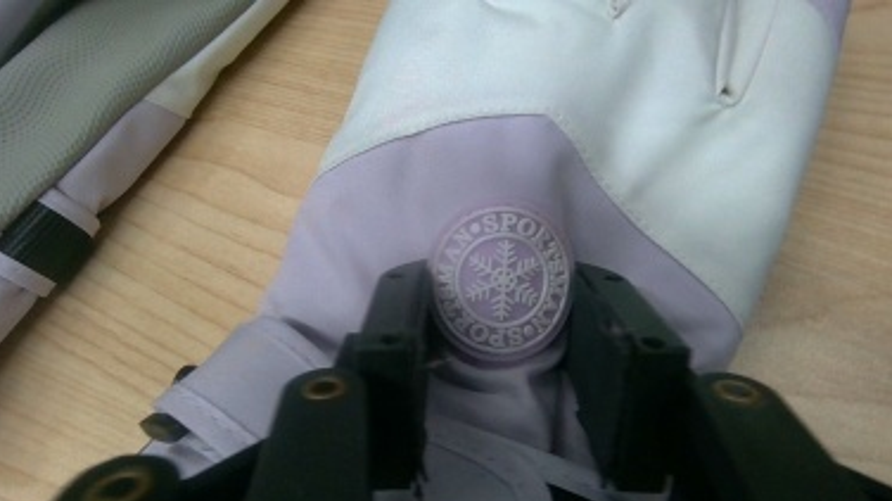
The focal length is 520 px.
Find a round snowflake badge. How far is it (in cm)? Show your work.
Location: (497, 283)
Opposite edges: (500, 207), (500, 359)
Span in the image = 359 − 207 = 152 px
Real span ≈ 2.6 cm
Depth = focal length × real span ÷ span in the image = 520 × 2.6 ÷ 152 = 8.9 cm
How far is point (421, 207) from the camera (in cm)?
9.6
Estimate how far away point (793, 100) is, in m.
0.098
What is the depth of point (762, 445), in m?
0.057
